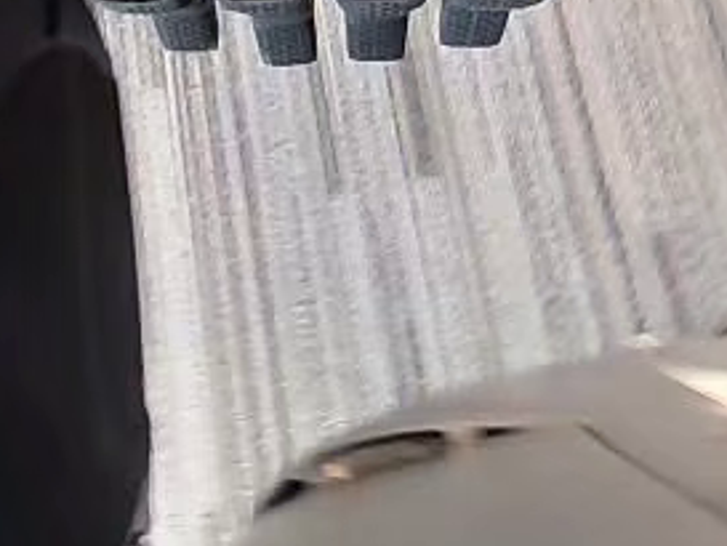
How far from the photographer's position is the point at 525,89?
1.967ft

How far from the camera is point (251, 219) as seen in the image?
2.002 ft

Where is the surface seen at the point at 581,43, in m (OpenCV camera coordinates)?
(0.163, -0.171, 0.600)

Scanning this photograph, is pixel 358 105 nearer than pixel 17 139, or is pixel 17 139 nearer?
pixel 17 139

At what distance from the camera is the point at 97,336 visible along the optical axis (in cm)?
6.2

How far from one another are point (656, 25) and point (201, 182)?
362 mm

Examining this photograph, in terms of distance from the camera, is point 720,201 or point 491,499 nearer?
point 491,499

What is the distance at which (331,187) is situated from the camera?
606 mm

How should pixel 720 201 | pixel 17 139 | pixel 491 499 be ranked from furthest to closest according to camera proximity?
pixel 720 201 → pixel 491 499 → pixel 17 139

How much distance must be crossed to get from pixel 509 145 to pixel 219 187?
222 millimetres

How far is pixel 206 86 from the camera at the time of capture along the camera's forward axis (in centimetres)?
63.2

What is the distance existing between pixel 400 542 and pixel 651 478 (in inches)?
1.52

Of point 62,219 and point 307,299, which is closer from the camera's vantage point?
point 62,219

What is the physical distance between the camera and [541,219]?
58.5 cm

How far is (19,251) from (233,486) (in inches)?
22.03

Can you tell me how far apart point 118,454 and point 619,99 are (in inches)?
22.82

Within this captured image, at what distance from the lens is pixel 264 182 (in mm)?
612

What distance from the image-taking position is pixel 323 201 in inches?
23.83

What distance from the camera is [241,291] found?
603 millimetres

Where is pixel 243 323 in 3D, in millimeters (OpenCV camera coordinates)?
(-89, 37, 600)

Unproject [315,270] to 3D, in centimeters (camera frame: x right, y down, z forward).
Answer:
(-3.6, -0.2, 59.9)

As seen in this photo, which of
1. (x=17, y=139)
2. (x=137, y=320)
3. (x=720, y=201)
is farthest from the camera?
(x=720, y=201)

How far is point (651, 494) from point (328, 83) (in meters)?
0.54
